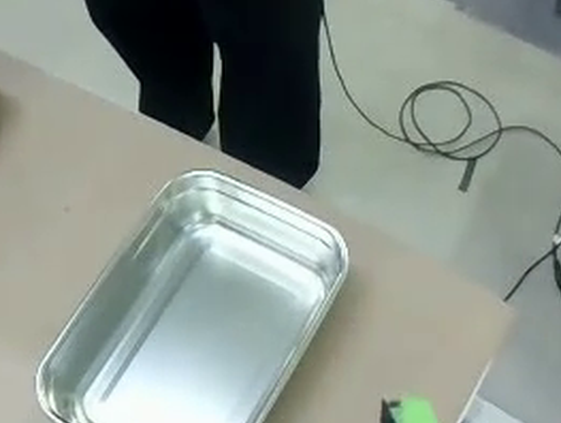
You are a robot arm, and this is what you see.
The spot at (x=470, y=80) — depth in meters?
Approximately 1.76 m
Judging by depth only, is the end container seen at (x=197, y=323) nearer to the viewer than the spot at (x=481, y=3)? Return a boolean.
True
